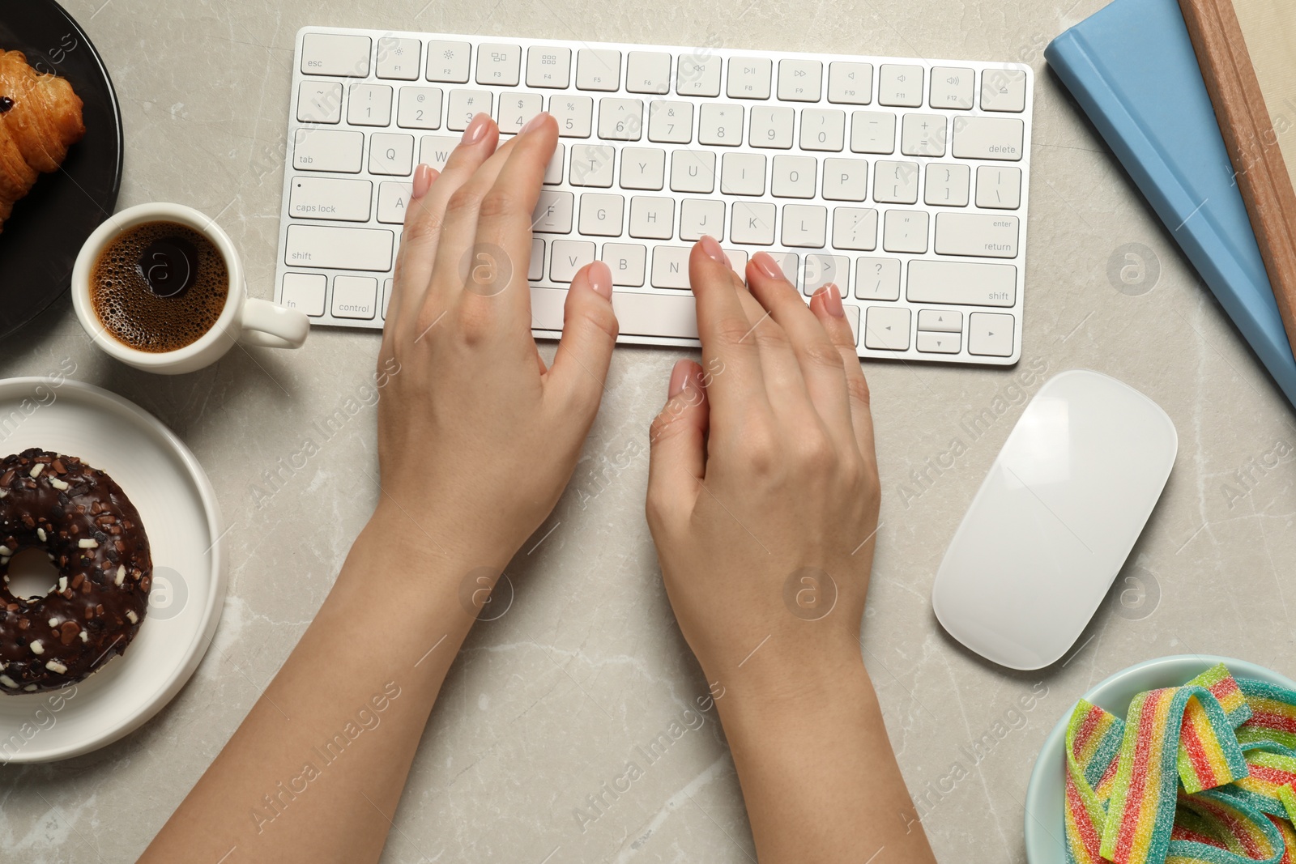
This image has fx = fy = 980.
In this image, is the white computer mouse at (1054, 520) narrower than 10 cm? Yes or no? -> Yes
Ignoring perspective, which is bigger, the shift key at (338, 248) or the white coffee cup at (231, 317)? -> It'd be the white coffee cup.
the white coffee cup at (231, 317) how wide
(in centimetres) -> I'd put it at 5.6 cm.
